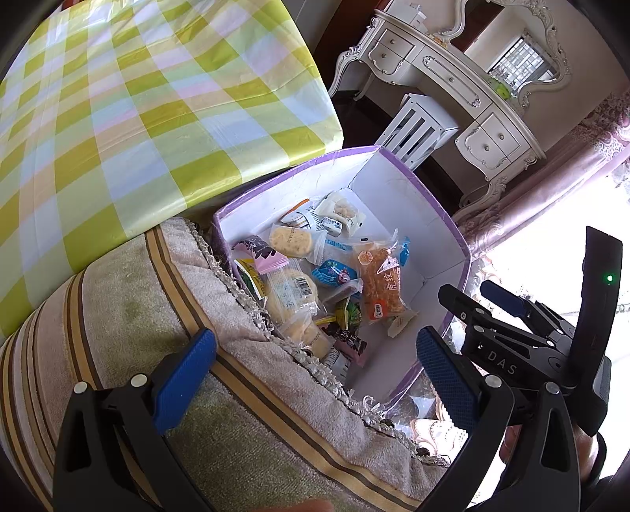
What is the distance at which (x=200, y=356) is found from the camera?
0.279 ft

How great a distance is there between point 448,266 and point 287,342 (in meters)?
0.348

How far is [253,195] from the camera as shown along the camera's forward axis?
0.228 metres

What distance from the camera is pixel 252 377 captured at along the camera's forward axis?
0.096m

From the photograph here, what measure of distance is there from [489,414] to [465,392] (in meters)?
0.014

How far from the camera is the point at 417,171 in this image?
152.6 centimetres

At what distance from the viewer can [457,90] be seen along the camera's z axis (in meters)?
0.816

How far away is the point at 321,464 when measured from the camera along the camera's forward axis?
0.231 ft

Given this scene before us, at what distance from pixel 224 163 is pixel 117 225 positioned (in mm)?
108

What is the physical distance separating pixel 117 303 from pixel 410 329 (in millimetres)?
326

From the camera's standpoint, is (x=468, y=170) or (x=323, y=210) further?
(x=468, y=170)

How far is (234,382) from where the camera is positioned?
90mm

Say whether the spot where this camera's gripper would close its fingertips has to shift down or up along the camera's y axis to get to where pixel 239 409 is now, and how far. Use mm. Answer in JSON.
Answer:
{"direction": "down", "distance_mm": 23}

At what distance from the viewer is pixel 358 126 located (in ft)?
4.729

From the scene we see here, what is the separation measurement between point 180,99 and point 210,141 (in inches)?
3.74

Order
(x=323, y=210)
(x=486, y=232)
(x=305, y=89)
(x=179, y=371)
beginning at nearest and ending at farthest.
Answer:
(x=179, y=371)
(x=305, y=89)
(x=323, y=210)
(x=486, y=232)

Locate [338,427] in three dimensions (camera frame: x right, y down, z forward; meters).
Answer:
(0.010, 0.074, 0.090)

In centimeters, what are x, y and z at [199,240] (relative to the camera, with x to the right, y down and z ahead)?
(-9.8, -1.9, 18.7)

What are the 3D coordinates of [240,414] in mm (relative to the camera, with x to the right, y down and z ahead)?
(-30, 59, 78)

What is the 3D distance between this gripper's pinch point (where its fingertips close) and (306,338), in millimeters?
139

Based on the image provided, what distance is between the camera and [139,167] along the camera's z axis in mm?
160

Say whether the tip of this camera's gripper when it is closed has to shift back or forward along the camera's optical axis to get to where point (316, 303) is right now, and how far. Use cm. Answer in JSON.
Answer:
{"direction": "forward", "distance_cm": 15.4}

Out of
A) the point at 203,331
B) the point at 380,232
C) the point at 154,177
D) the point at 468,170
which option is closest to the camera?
the point at 203,331

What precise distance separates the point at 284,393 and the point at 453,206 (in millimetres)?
1798

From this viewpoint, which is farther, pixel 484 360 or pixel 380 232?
pixel 380 232

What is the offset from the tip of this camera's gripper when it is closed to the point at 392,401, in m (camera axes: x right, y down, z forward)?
(0.071, 0.094, 0.058)

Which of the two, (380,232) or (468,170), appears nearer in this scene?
(380,232)
